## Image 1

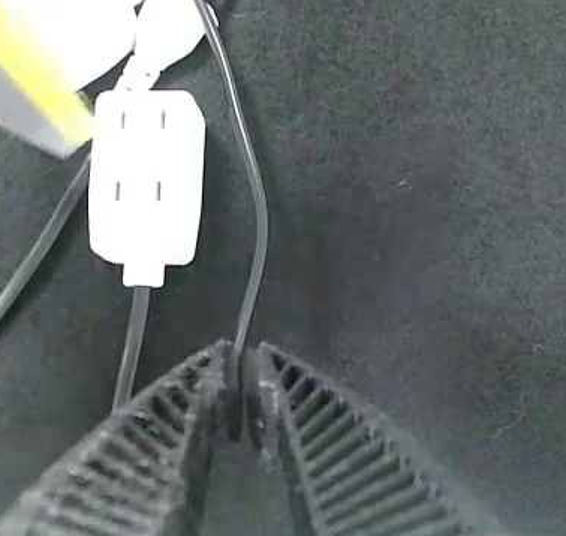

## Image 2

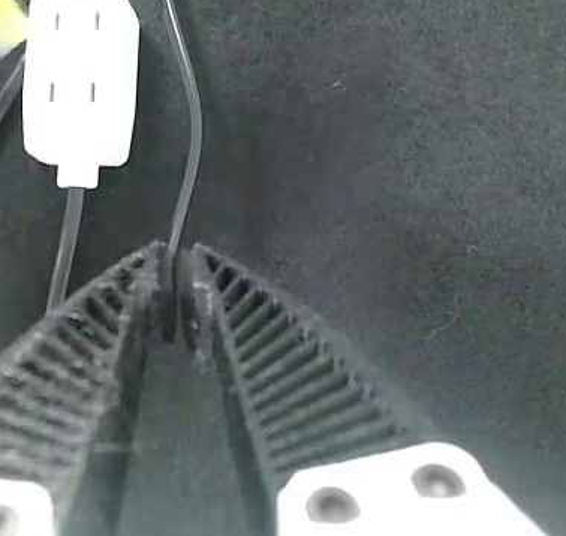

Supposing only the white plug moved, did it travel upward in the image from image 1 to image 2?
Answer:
Yes.
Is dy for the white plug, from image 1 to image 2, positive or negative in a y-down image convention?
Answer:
Negative.
